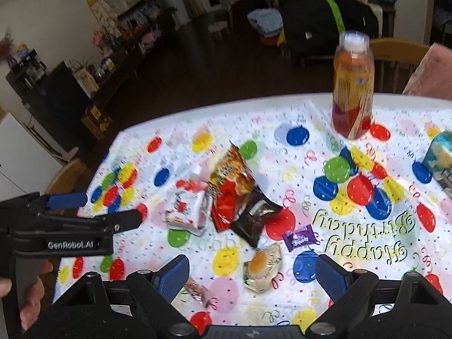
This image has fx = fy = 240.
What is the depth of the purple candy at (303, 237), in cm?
33.6
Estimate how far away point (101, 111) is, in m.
1.90
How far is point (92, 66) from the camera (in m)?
2.06
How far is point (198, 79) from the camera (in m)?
2.00
